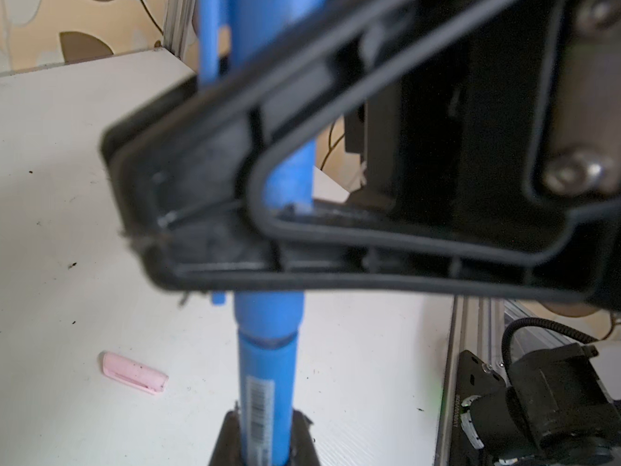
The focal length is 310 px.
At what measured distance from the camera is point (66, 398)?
0.717ft

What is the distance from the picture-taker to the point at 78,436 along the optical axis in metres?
0.210

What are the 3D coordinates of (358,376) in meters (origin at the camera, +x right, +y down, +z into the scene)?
(0.054, 0.158, 0.372)

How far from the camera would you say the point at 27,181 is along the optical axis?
30.9 cm

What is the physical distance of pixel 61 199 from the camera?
31.6 centimetres

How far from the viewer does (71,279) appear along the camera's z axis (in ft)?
0.895

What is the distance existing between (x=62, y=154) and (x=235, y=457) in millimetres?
430

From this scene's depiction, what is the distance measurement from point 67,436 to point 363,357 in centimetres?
31.0

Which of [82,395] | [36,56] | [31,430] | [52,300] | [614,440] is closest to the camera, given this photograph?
[31,430]

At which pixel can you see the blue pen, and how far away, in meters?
(266, 383), 0.056 meters

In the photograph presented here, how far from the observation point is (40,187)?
312 mm

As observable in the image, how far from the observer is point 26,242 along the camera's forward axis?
10.68 inches

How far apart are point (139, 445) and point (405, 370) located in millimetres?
315

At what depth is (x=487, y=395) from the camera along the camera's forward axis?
1.286ft

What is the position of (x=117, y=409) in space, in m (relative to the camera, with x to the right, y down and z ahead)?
(-0.161, 0.137, 0.232)

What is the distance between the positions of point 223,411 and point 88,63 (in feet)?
1.781

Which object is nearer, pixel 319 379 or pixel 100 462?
pixel 100 462

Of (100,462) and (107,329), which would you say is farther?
(107,329)
